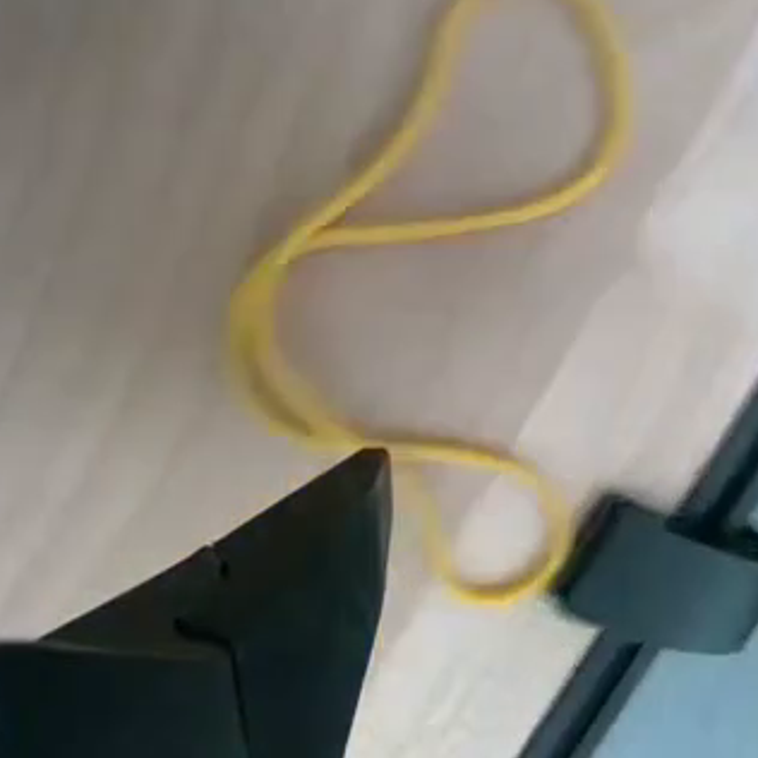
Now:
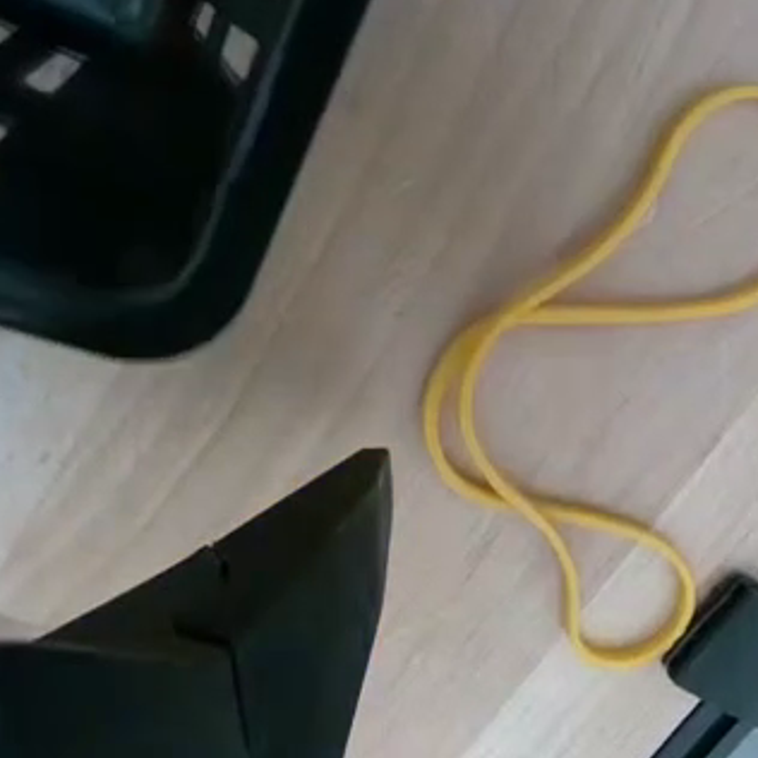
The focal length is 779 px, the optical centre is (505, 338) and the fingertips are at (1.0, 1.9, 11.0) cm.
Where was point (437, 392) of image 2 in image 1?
[237, 333]
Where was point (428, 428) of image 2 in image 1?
[236, 374]
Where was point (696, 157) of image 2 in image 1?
[479, 47]
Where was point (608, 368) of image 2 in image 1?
[425, 287]
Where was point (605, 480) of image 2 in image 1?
[450, 408]
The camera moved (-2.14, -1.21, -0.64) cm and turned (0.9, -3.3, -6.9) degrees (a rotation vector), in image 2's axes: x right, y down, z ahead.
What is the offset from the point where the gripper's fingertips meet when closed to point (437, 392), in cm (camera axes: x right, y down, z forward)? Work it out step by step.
Match in image 1: (237, 333)
Lens distortion: small
Corrected for the turn = (237, 333) rotated by (-0.9, 3.3, 6.9) degrees = (288, 316)
Shift in x = 288 - 437 = -149 px
Pixels from centre = 288 - 505 = -217 px
Depth = (focal length * move right - pixels from centre * move ahead) / shift = (779 * (-2.14) - (-217) * (-0.64)) / (-149) = (-1667.06 - 138.88) / (-149) = -1805.94 / (-149) = 12.1 cm
Right of the camera = (x - centre x) * depth / focal length = (437 - 505) * 12.1 / 779 = -1.1 cm
Down from the camera = (y - centre y) * depth / focal length = (392 - 338) * 12.1 / 779 = 0.8 cm
From the fingertips = (right, down, depth) - fingertips = (-1.1, 0.8, 12.1) - (1.0, 1.9, 11.0) = (-2.1, -1.1, 1.1) cm
Between the fingers? maybe
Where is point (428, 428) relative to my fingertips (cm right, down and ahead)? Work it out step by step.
Match in image 1: (236, 374)
Lens distortion: small
Corrected for the turn = (236, 374) rotated by (-0.9, 3.3, 6.9) degrees = (282, 356)
Shift in x = 282 - 428 = -146 px
Pixels from centre = 282 - 505 = -223 px
Depth = (focal length * move right - pixels from centre * move ahead) / shift = (779 * (-2.14) - (-223) * (-0.64)) / (-146) = (-1667.06 - 142.72) / (-146) = -1809.78 / (-146) = 12.4 cm
Right of the camera = (x - centre x) * depth / focal length = (428 - 505) * 12.4 / 779 = -1.2 cm
Down from the camera = (y - centre y) * depth / focal length = (428 - 338) * 12.4 / 779 = 1.4 cm
From the fingertips = (right, down, depth) - fingertips = (-1.2, 1.4, 12.4) - (1.0, 1.9, 11.0) = (-2.2, -0.5, 1.4) cm
Between the fingers? no
